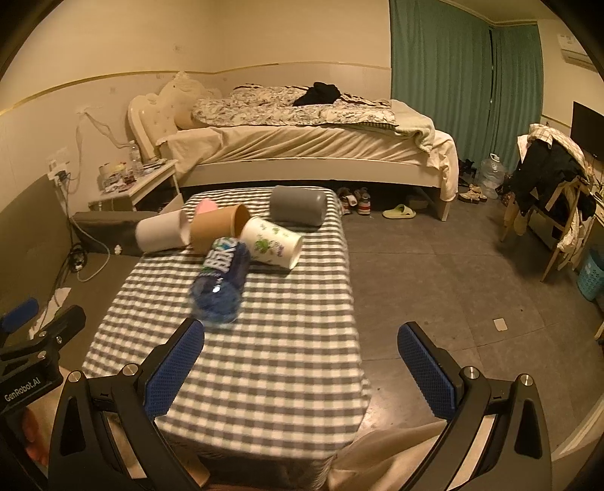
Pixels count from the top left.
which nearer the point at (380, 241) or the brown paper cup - The brown paper cup.
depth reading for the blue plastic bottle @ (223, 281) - 10.4 inches.
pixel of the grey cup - (298, 206)
